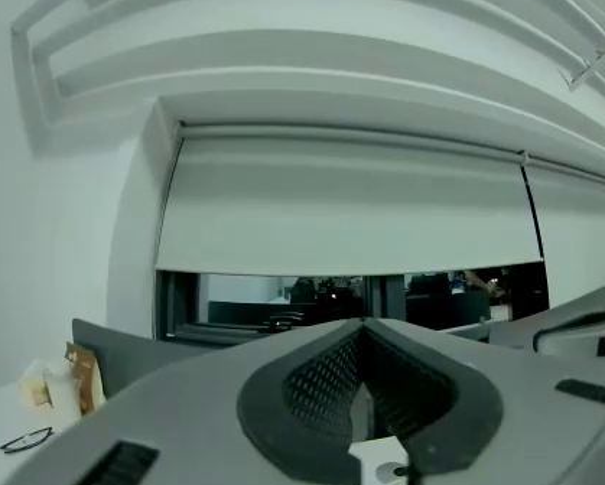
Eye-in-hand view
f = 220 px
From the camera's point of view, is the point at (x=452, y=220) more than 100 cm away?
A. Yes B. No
B
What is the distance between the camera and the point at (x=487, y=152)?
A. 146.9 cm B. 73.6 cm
B
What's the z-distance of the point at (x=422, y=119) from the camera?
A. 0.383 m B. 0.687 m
B
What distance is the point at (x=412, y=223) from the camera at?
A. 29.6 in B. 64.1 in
A
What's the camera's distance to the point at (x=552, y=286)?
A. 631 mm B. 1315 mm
A
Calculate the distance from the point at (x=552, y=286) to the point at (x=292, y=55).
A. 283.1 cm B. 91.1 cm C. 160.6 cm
C
